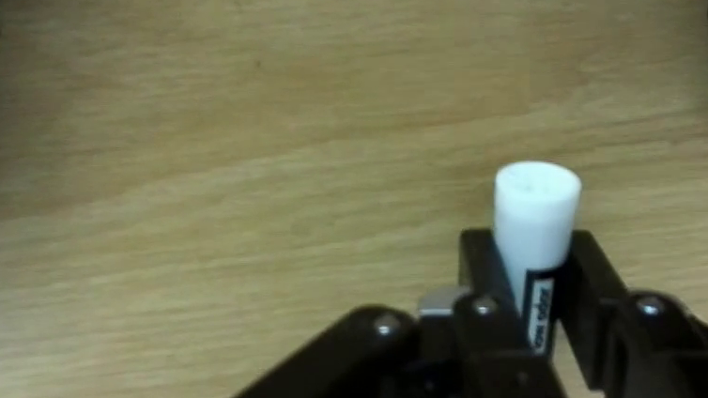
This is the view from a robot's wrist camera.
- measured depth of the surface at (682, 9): 5.9 inches
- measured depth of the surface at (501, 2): 6.0 inches
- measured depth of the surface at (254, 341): 7.8 inches
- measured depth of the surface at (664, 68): 6.2 inches
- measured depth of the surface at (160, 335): 7.8 inches
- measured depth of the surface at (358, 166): 6.8 inches
